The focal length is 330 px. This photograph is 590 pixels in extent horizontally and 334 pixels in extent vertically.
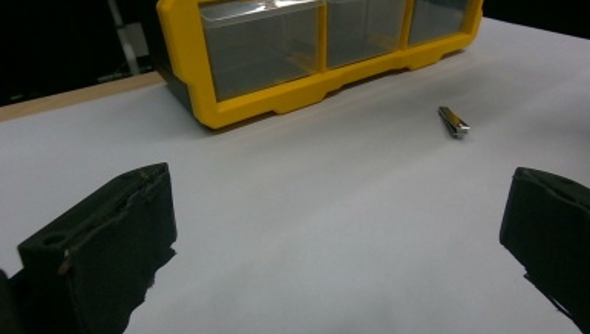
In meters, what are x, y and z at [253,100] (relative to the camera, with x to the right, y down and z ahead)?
(-0.037, -0.061, 0.304)

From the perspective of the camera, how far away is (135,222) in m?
0.072

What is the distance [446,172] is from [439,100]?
124 millimetres

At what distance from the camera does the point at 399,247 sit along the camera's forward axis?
0.199 metres

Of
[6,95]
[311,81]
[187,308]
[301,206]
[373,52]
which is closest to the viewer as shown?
[187,308]

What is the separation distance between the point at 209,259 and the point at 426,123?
0.229 meters

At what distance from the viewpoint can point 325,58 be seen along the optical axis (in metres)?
0.334

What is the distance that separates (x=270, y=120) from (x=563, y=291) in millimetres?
273

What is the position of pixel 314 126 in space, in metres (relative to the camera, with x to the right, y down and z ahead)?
(0.019, -0.038, 0.309)

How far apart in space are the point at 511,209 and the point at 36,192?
0.295m

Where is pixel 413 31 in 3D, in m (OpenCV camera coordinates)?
(0.140, -0.161, 0.389)

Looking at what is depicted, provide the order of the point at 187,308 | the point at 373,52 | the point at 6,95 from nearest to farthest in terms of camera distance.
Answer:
the point at 187,308 → the point at 373,52 → the point at 6,95

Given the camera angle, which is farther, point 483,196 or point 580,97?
point 580,97

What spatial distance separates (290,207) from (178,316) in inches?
3.69

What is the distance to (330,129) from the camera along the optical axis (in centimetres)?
30.5

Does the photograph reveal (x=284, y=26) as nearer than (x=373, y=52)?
Yes

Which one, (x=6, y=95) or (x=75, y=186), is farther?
(x=6, y=95)

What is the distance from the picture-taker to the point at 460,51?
0.456m

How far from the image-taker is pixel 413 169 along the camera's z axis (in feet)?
0.843

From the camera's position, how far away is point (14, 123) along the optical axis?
328mm

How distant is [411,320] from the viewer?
163 mm

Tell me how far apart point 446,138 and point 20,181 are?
34.5 cm

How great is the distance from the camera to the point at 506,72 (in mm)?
397
